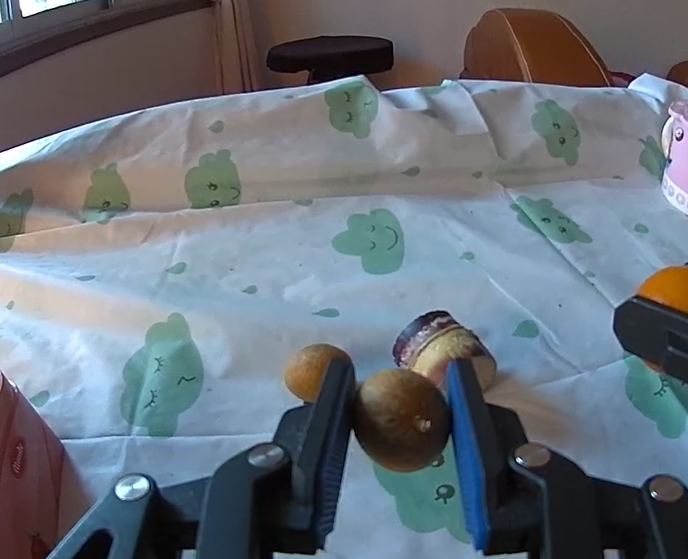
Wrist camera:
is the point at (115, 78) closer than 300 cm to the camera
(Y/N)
Y.
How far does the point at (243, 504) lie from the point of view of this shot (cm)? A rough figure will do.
Depth: 7 cm.
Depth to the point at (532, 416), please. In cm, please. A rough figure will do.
That's 17 cm.
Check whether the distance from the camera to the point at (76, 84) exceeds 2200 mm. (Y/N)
N.
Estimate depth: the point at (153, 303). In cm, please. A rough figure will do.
Approximately 23 cm.
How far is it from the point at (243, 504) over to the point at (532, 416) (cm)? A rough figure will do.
Around 14 cm, point to point.
